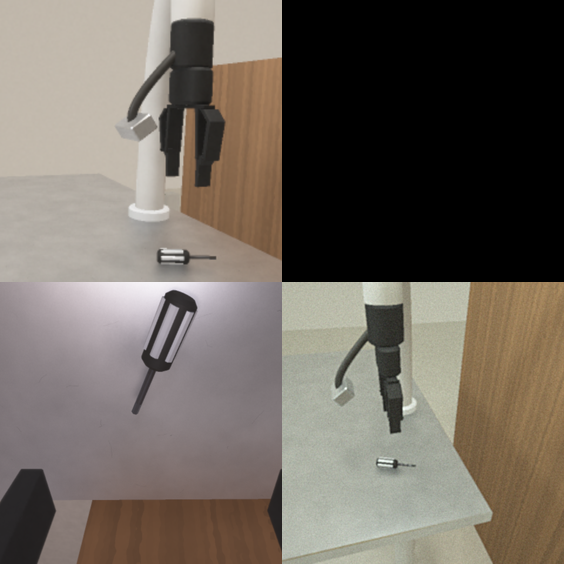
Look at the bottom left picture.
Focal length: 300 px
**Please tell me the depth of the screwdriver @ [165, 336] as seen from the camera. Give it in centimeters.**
It's 18.0 cm away.

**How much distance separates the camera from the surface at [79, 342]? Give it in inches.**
8.3 in, roughly.

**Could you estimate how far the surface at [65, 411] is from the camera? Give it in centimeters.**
Somewhere near 24.6 cm.

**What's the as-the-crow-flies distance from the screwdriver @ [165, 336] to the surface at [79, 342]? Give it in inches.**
Around 2.6 in, point to point.

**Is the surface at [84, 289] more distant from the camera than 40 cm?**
nope

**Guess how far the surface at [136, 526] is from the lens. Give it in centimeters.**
Roughly 68.6 cm.

